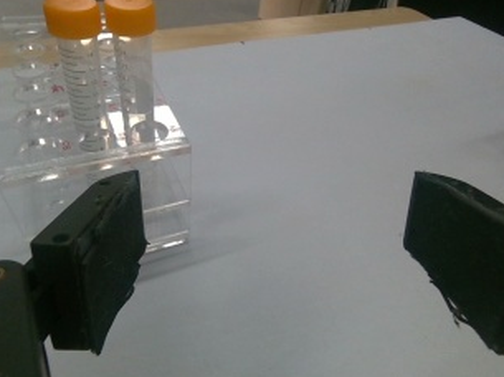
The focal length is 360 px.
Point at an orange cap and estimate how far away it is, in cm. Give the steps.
Position in the image: (71, 9)
Endpoints: (45, 16), (99, 16)
Apparent size = 99 − 45 = 54 px
Real size ≈ 2.0 cm
Distance from the camera = focal length × real size ÷ apparent size = 360 × 2.0 ÷ 54 = 13.3 cm
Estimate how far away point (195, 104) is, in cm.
31.4
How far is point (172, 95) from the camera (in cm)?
32.1
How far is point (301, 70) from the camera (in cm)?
37.9
